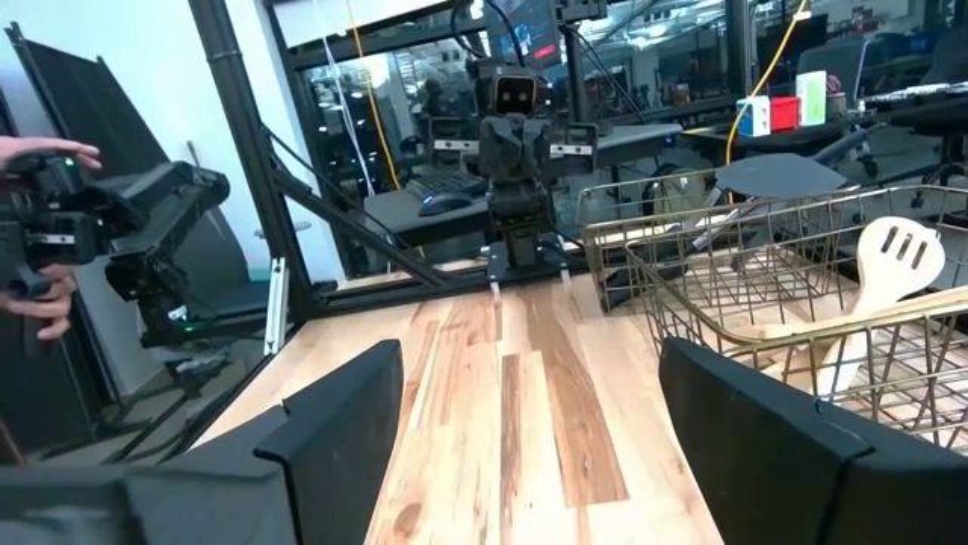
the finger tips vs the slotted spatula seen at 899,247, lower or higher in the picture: Lower.
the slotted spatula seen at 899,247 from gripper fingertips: 44.6 cm.
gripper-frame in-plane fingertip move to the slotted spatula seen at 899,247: Right 32.9 cm; down 6.8 cm.
